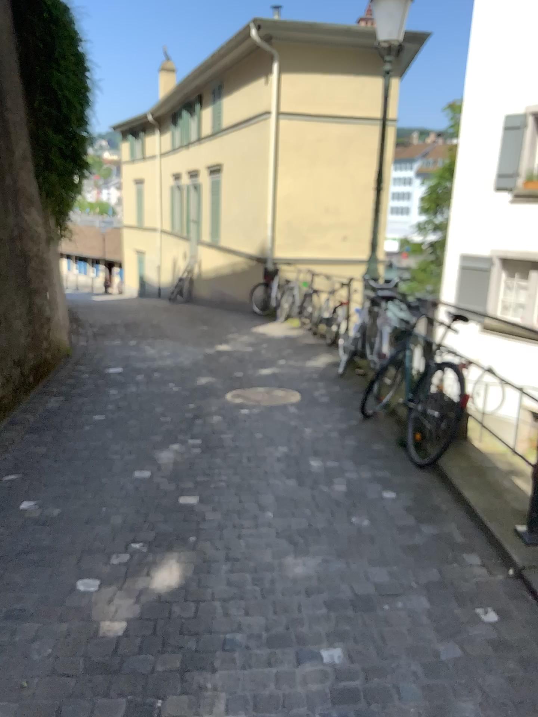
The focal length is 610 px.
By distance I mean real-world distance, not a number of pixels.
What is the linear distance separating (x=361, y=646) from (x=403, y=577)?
0.51m

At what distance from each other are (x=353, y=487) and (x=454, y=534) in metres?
0.74

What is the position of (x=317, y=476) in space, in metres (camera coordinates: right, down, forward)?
(0.29, 0.73, 3.72)

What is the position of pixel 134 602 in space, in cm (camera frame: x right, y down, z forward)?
(-54, 97, 239)

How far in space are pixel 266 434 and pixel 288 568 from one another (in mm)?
1949

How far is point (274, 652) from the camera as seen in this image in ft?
6.88

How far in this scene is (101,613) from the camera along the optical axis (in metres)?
2.32

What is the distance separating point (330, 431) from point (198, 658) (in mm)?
2700

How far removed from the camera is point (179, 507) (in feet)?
10.7

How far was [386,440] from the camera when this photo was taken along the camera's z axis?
444 centimetres

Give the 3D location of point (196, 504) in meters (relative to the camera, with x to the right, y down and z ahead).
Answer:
(-0.40, 0.81, 3.31)

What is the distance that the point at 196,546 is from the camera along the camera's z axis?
2842 mm

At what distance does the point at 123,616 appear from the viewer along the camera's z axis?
2303 mm

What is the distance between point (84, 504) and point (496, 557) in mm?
2113

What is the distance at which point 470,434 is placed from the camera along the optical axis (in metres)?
4.26

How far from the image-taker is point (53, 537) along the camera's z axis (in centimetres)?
293

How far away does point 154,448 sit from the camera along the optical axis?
13.9 ft
